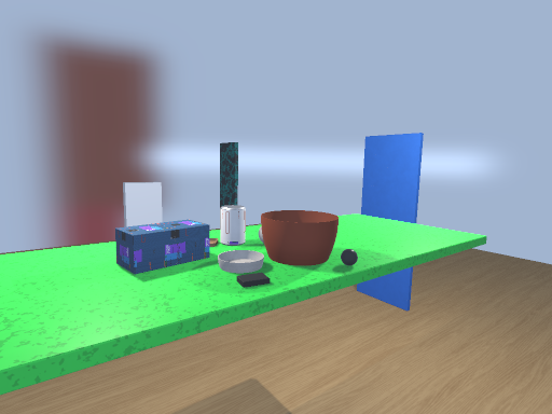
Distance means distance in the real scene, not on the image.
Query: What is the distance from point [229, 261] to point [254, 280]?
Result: 6.4 in
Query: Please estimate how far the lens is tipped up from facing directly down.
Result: 82°
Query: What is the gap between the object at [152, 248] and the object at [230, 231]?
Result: 4.0 in
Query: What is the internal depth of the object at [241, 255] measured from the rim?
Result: 0.8 in
